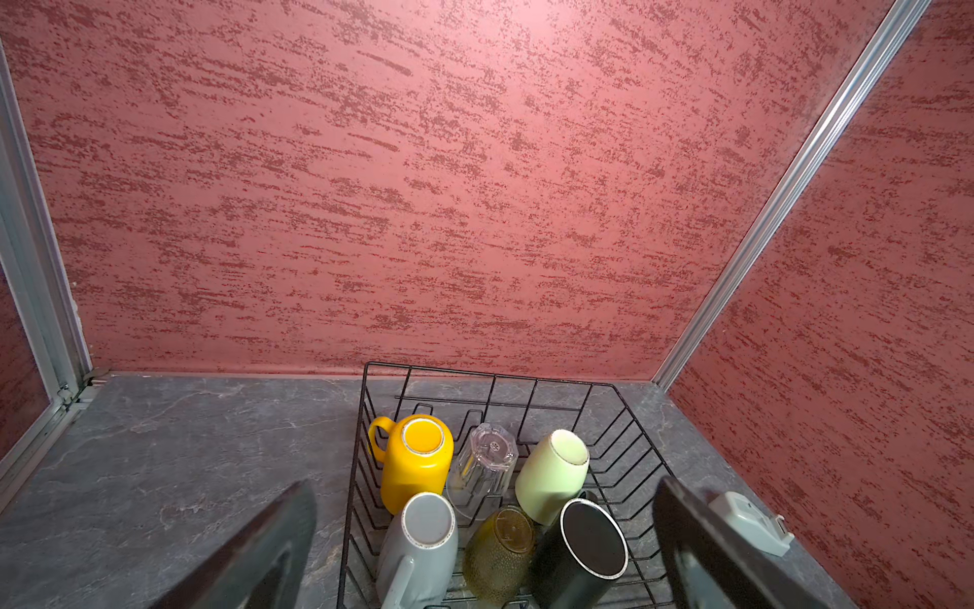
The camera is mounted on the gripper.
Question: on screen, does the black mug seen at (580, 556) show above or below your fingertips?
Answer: Below.

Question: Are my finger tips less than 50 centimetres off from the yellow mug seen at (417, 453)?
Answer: Yes.

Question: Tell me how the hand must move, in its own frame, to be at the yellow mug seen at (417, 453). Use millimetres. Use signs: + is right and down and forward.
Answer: -75, 234, 214

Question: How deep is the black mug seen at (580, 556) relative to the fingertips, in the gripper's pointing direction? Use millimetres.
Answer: 141

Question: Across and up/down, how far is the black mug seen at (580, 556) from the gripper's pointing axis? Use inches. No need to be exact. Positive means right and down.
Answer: 4, 12

